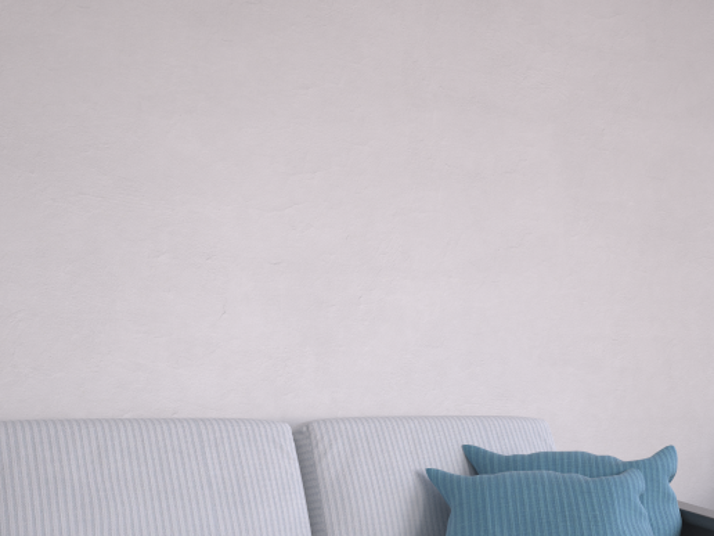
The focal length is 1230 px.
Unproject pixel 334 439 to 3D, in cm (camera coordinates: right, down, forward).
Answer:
(-4, 33, 235)

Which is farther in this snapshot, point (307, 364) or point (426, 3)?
point (426, 3)

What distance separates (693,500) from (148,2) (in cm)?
195

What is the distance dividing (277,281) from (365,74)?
499 millimetres

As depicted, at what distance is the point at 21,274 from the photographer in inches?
86.6

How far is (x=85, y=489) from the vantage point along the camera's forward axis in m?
2.01

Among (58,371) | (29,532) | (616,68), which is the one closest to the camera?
(29,532)

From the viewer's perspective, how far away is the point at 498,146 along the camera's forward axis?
2.87 meters

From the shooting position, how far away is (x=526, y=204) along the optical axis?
292cm

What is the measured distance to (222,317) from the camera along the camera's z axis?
2.44 m

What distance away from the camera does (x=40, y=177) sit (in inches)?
87.5

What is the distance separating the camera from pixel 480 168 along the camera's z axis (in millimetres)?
2838

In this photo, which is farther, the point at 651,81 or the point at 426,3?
the point at 651,81

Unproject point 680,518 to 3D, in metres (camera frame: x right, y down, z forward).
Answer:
(0.63, 0.49, 2.39)

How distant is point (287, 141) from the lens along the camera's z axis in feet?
8.31

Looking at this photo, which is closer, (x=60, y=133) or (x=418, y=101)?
(x=60, y=133)

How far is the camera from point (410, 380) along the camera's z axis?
2.72 m

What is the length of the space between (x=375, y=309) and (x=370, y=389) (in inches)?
6.8

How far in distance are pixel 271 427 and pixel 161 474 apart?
0.27 m

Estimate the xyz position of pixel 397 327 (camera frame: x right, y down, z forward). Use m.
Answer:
(0.09, 0.13, 2.70)

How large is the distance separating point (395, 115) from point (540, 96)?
1.45 ft

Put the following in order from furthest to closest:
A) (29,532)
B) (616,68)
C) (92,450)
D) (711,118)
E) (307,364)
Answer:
1. (711,118)
2. (616,68)
3. (307,364)
4. (92,450)
5. (29,532)

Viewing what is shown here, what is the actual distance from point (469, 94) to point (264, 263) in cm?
67
